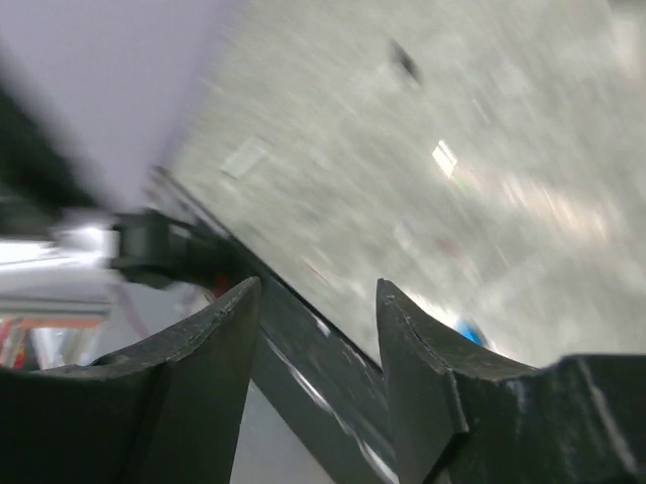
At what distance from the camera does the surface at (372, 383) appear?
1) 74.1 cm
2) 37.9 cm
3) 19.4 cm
2
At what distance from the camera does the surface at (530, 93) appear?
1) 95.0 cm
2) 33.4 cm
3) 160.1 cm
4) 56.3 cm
2
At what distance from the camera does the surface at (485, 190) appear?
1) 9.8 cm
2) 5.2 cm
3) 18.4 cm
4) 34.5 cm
4
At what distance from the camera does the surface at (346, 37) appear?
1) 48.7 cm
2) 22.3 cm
1
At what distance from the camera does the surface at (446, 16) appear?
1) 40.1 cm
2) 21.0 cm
1
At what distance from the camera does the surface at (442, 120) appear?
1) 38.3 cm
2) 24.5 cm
1
